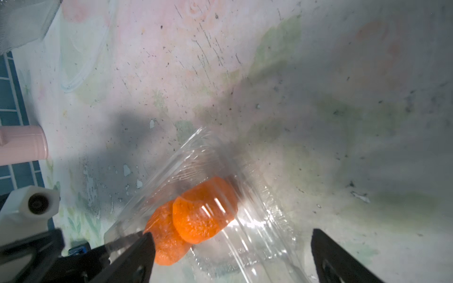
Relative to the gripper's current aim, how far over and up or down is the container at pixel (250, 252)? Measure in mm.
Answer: Slide 22 mm right and 75 mm down.
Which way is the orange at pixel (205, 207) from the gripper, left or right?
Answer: Left for the orange at pixel (205, 207).
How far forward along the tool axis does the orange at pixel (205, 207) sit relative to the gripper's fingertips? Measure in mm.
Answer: Close to 38 mm.
